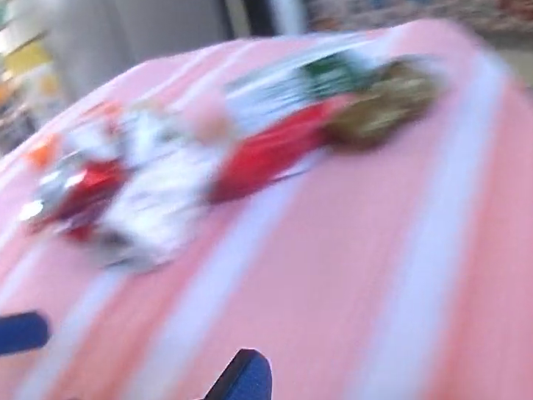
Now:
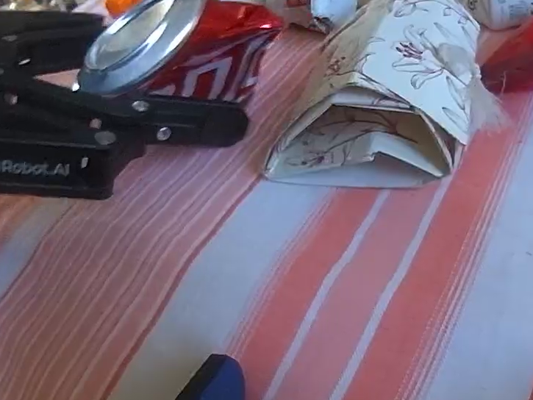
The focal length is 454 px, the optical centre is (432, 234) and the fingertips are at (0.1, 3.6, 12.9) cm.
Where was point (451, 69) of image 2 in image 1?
[167, 201]
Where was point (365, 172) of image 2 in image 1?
[125, 265]
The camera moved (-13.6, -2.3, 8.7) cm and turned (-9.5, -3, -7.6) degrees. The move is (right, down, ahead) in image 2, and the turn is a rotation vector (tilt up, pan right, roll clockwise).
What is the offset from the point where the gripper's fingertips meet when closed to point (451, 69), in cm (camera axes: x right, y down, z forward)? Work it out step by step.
Match in image 1: (167, 201)
Lens distortion: too large to triangulate
Estimated depth ≈ 13.8 cm
Right of the camera ≈ 0.6 cm
Down from the camera ≈ -5.3 cm
Offset = (right, down, depth) - fingertips = (0.6, -5.3, 13.8) - (0.1, 3.6, 12.9) = (0.5, -8.9, 0.9) cm
If I closed now, would that point be between the fingertips? no
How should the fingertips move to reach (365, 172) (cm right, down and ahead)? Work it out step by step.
Match in image 1: (125, 265)
Lens distortion: too large to triangulate
Estimated depth ≈ 15.1 cm
Right of the camera = (x - centre x) · depth / focal length = (365 - 432) · 15.1 / 454 = -2.2 cm
Down from the camera = (y - centre y) · depth / focal length = (172 - 234) · 15.1 / 454 = -2.1 cm
Offset = (right, down, depth) - fingertips = (-2.2, -2.1, 15.1) - (0.1, 3.6, 12.9) = (-2.3, -5.7, 2.2) cm
If I closed now, would that point be between the fingertips? no
